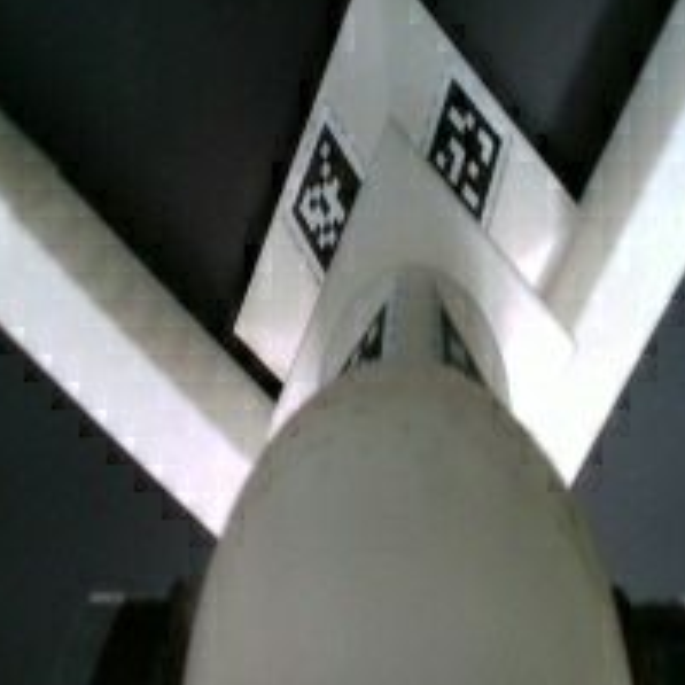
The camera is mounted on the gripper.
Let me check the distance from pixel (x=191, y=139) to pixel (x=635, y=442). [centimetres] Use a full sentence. The distance of pixel (x=191, y=139) from pixel (x=635, y=442) is about 17.5 cm.
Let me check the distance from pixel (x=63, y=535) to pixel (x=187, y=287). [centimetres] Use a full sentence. The distance of pixel (x=63, y=535) from pixel (x=187, y=287) is about 8.1 cm.
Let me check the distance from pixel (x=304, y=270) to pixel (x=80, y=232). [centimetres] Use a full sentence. The distance of pixel (x=304, y=270) from pixel (x=80, y=232) is about 7.3 cm.
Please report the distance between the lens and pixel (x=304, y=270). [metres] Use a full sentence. Measured from the camera, pixel (x=304, y=270) is 0.180 m away.
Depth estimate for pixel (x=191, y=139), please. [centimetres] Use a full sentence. From the lens, pixel (x=191, y=139) is about 18.7 cm away.
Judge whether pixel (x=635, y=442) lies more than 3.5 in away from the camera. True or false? true
